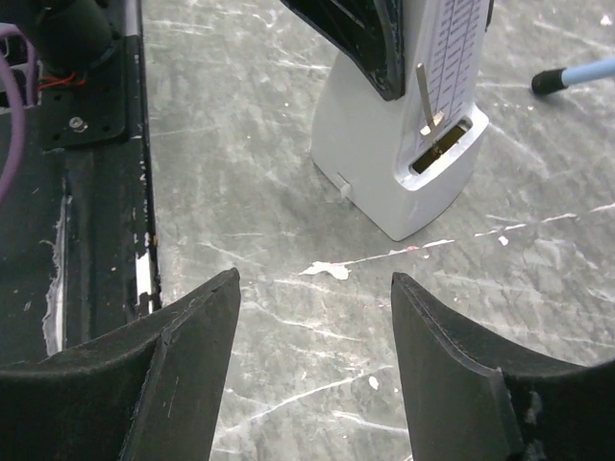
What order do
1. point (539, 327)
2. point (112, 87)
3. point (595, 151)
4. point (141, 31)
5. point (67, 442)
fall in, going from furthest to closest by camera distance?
point (141, 31)
point (112, 87)
point (595, 151)
point (539, 327)
point (67, 442)

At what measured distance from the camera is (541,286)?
29.1cm

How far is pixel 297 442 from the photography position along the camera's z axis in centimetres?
26.4

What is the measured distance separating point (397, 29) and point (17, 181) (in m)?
0.318

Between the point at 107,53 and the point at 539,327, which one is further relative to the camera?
the point at 107,53

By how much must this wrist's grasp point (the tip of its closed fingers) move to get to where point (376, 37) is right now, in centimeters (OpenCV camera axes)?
(2.8, -10.4, 3.3)

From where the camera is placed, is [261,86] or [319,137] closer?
[319,137]

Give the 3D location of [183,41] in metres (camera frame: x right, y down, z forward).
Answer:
(-0.116, -0.176, 0.392)

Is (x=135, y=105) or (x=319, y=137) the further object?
(x=135, y=105)

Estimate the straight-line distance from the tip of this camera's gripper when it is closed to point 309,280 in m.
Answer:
0.154

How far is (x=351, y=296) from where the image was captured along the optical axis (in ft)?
0.972

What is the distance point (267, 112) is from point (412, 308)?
11.22 inches

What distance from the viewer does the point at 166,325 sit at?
95 mm

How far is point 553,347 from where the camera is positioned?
27.6cm

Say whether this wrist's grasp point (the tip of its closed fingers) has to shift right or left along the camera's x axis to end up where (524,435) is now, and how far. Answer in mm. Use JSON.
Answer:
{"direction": "right", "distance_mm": 26}

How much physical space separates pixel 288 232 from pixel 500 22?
28.8cm

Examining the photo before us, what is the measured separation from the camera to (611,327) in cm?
27.8

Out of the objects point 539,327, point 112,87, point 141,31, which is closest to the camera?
point 539,327

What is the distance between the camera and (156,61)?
1.265 feet

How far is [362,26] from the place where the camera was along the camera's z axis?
0.185 meters

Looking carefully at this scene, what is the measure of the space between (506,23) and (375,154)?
0.242 meters

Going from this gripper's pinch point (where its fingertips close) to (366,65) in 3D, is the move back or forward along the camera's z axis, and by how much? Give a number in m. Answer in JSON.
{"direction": "forward", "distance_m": 0.052}

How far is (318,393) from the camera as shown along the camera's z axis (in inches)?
10.79

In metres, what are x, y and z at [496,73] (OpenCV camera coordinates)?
(0.169, -0.140, 0.362)

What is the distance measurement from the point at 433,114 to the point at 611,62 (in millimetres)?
176

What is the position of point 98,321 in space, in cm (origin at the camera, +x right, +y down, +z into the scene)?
(-14.6, 6.4, 29.9)

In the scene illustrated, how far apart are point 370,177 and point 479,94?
0.155 metres
